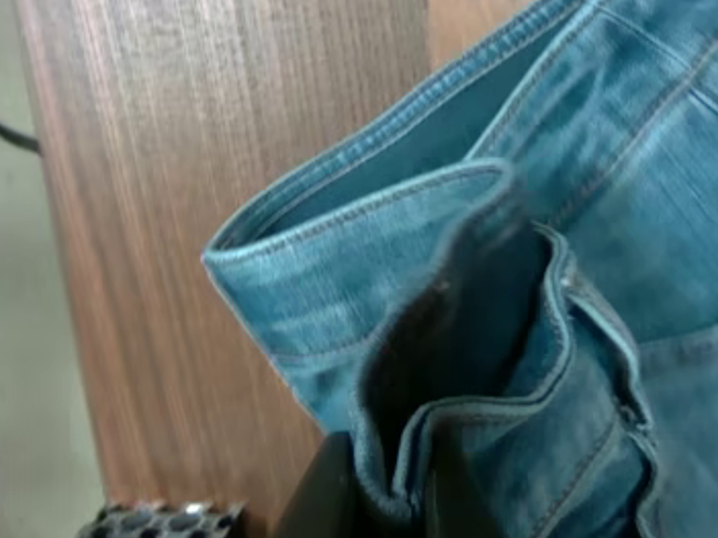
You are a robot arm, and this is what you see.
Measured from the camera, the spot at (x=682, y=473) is 0.202 metres away.
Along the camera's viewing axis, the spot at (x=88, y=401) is 0.267 metres out.
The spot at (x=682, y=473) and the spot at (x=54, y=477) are 1.367 metres apart.
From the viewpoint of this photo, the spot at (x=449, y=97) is 0.199 metres away.
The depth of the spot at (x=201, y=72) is 0.226 metres.
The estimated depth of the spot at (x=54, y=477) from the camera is 1.335 metres.
